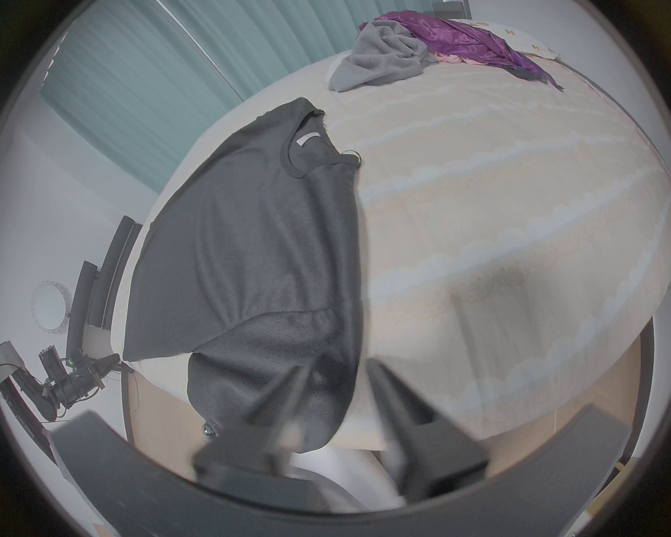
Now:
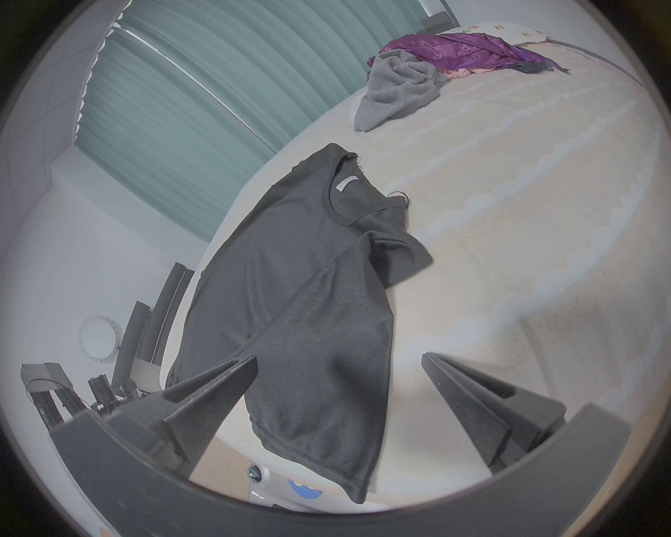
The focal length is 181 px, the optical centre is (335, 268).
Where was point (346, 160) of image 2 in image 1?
[312, 116]
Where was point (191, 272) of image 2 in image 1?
[139, 225]
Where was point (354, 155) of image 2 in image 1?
[321, 113]
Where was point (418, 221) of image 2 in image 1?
[366, 180]
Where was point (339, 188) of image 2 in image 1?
[299, 142]
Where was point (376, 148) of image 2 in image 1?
[345, 109]
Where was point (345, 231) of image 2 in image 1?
[298, 184]
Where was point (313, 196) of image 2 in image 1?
[272, 148]
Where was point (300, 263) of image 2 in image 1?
[250, 212]
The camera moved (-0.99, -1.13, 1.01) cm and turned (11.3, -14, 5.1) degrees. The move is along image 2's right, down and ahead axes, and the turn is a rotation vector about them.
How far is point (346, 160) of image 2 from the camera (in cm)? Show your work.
Same point in image 1: (312, 116)
Lens distortion: too large to triangulate
Estimated depth ≈ 27.2 cm
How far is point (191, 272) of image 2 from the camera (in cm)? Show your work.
Same point in image 1: (139, 225)
Lens distortion: too large to triangulate
Estimated depth ≈ 192.0 cm
